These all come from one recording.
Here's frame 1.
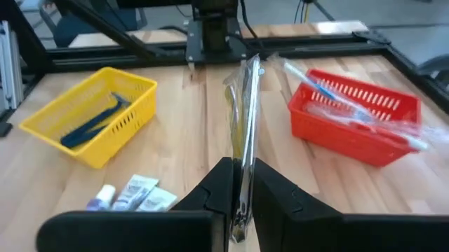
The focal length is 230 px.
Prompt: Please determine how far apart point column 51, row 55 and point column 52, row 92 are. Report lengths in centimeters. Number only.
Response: 11.4

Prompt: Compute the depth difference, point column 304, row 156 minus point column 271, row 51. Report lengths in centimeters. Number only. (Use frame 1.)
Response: -17.2

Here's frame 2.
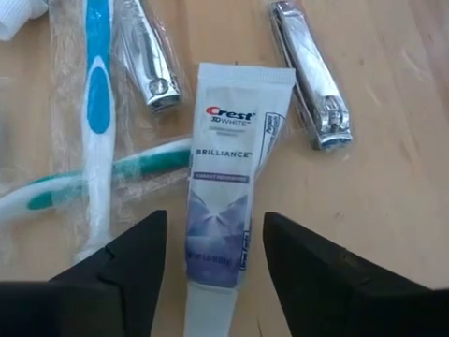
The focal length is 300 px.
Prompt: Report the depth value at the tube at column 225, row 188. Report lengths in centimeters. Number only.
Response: 10.1

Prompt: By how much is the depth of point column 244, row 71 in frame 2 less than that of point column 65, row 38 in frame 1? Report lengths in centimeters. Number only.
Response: 119.2

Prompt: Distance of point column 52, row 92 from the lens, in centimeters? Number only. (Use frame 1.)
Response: 42.6

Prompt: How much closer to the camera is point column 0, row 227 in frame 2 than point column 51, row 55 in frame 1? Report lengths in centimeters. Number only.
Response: 37.0

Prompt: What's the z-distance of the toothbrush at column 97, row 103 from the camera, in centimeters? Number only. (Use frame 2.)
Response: 11.7

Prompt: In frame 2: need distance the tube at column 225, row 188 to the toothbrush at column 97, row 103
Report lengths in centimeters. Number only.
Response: 6.3

